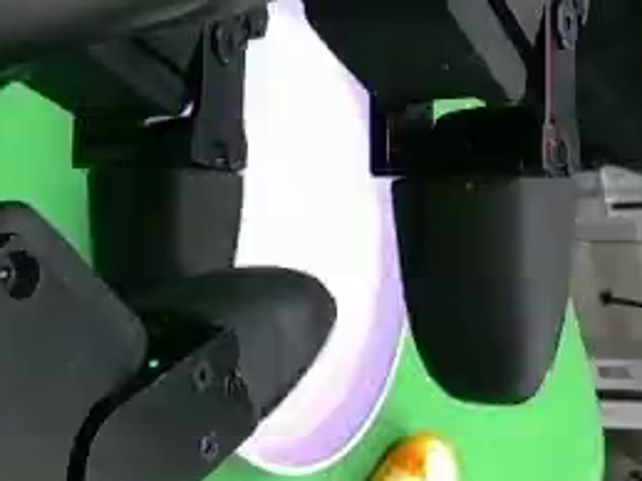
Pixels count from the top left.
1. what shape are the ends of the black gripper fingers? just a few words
rounded and tapered
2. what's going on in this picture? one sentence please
black robot gripper fingers are hovering over a white and light purple dish on a green surface, with a small yellow and orange-red object nearby.
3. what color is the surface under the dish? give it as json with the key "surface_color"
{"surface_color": "green"}
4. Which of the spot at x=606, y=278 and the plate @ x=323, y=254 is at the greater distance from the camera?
the spot at x=606, y=278
